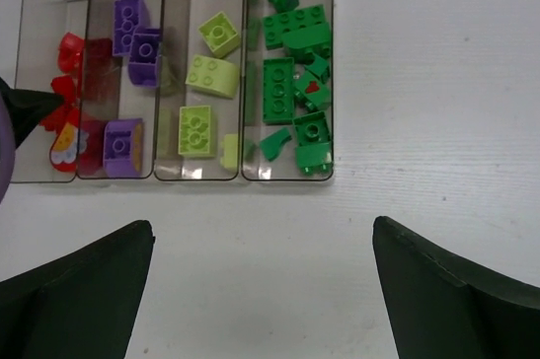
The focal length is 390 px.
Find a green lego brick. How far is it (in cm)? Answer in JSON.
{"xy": [215, 77], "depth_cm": 38.6}
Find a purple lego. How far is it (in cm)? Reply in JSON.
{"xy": [122, 133], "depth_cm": 39.7}
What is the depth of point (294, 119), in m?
0.363
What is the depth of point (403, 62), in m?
0.375
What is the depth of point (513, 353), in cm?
6.1
